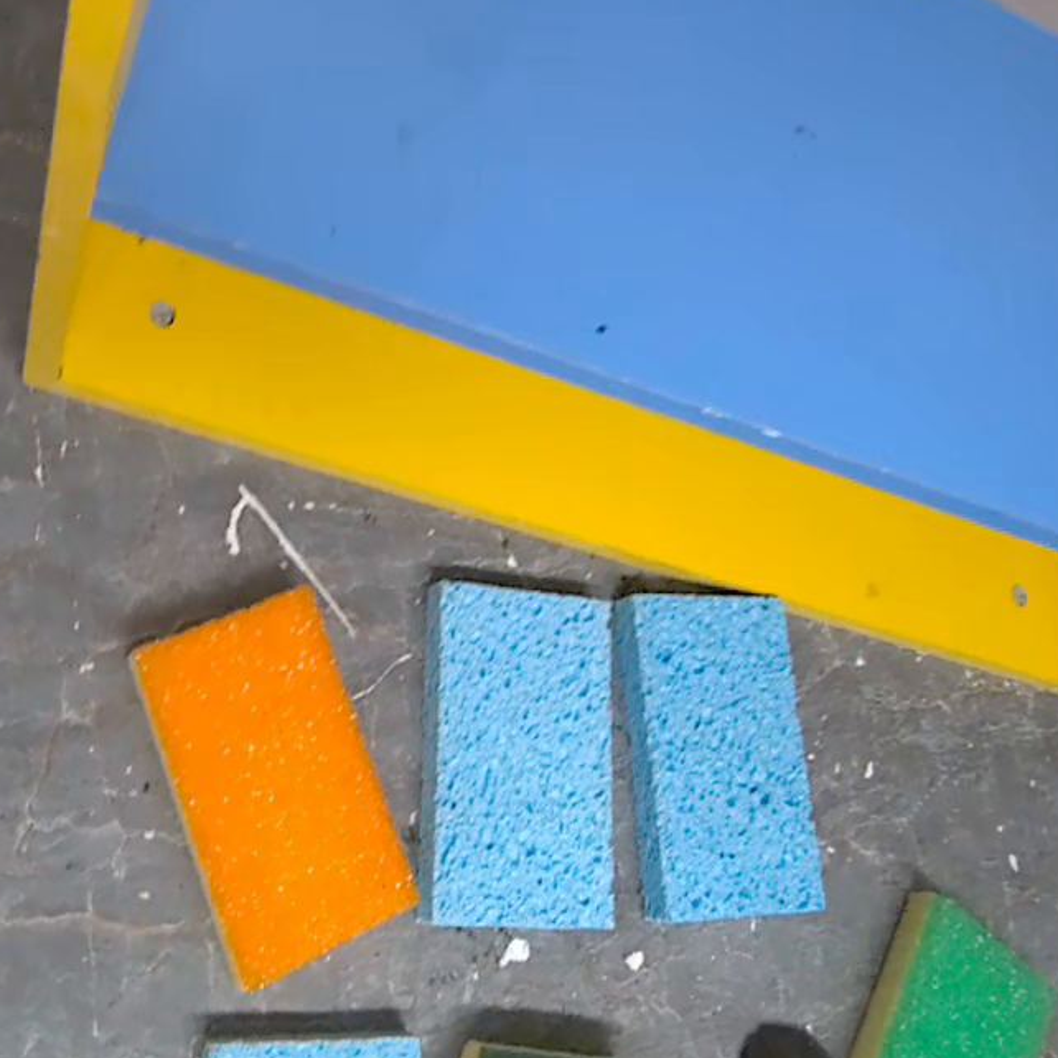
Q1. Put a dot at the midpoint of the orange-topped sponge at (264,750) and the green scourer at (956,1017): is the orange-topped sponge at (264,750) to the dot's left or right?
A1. left

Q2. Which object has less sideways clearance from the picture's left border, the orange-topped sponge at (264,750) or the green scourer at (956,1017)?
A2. the orange-topped sponge

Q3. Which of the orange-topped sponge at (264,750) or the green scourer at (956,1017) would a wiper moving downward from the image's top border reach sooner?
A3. the orange-topped sponge

